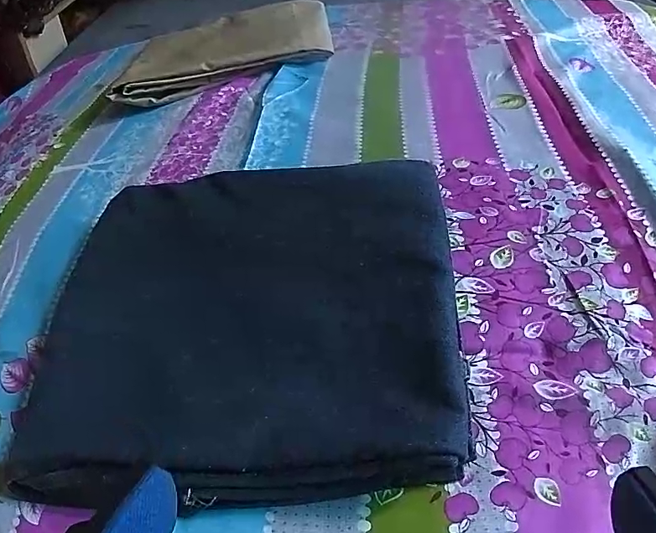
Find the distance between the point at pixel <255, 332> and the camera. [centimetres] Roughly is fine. 31 cm.
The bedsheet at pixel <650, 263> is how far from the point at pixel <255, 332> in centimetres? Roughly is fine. 30 cm.
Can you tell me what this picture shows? Two folded pieces of cloth, one dark and one tan, lie on a brightly patterned bedsheet.
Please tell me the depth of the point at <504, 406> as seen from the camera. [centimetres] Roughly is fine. 29 cm.
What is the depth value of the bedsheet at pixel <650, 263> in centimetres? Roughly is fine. 35 cm.
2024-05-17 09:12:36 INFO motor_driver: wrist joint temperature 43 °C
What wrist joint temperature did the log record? 43 °C
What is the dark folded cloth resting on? It is lying on a colorful striped and floral bedsheet.
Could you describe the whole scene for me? A neatly folded dark cloth lies in the foreground on a spread with purple, blue, green and grey stripes and leafy floral prints. A folded tan cloth sits farther back toward the upper left. The tips of the gripper, one of them with a blue patch, peek in at the bottom edge.
